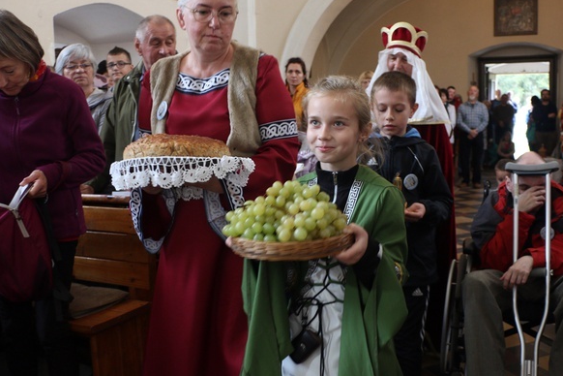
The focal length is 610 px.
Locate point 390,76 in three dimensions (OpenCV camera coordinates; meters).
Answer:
(0.50, -0.51, 2.78)

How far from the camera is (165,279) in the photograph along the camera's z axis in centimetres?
221

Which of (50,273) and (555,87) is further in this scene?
(555,87)

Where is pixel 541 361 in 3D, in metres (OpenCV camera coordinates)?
(1.49, 1.00, 3.43)

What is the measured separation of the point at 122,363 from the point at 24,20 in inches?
228

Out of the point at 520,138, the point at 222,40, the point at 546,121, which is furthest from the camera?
the point at 520,138

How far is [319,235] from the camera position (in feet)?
5.09

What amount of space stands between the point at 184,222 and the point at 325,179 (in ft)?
1.75

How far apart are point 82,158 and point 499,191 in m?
1.88

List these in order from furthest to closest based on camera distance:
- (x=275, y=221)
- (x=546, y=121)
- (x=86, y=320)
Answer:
(x=546, y=121), (x=86, y=320), (x=275, y=221)

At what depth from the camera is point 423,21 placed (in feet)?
51.5

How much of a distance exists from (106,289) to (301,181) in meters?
1.39

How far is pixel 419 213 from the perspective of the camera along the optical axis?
255 cm

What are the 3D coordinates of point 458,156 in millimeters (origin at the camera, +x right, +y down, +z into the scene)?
(3608, -642, 12282)

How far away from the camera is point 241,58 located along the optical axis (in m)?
2.13

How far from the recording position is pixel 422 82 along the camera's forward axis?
3.55 m

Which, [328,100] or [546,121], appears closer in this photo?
[328,100]

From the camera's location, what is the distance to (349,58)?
16.1 metres

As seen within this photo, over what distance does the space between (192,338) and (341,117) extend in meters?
0.93

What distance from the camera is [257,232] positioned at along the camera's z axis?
5.19ft

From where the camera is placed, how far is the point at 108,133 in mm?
3515

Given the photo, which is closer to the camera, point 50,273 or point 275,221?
point 275,221

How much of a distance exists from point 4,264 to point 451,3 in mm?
15181
